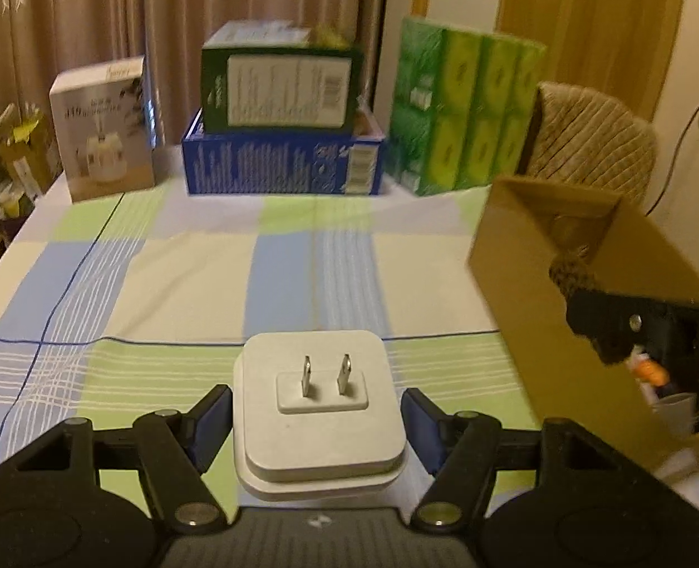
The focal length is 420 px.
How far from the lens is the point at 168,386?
326 millimetres

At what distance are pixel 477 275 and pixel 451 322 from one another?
79 millimetres

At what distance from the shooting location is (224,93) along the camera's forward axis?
466mm

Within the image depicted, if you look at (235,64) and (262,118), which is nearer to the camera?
(235,64)

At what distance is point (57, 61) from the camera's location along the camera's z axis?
1.105 metres

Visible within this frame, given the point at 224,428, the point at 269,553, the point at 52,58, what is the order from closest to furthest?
the point at 269,553 < the point at 224,428 < the point at 52,58

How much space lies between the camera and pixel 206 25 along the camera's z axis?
1179 millimetres

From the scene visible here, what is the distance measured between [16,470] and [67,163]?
0.568 meters

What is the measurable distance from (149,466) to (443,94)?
1.861 ft

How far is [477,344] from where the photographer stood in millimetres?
411

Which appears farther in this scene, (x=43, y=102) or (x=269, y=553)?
(x=43, y=102)

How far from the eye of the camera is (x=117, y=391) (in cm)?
31.2

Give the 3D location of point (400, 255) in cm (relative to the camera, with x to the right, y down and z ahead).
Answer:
(6.3, -3.6, 50.7)

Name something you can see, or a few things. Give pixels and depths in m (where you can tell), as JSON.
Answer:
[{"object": "cardboard box", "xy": [525, 254], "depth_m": 0.363}, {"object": "green carton", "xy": [280, 82], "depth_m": 0.468}, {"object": "white carton", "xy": [105, 132], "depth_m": 0.467}, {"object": "white plug adapter", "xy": [319, 421], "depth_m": 0.128}, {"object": "checked tablecloth", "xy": [163, 276], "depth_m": 0.423}, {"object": "dark brown hair tie", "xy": [572, 271]}]

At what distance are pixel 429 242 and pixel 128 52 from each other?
4.307 ft

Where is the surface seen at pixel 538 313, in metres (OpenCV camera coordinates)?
(0.170, 0.025, 0.345)

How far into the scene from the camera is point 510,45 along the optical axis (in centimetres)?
51.7

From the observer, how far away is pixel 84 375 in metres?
0.314
